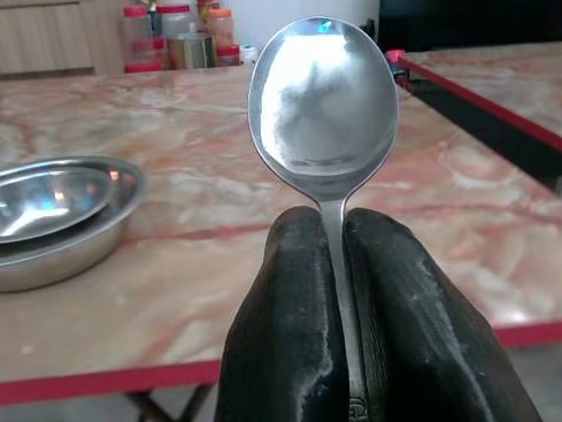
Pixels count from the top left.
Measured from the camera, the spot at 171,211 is 416 mm away.
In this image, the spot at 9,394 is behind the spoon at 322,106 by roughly 133 mm.
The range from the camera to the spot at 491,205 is 414 mm.
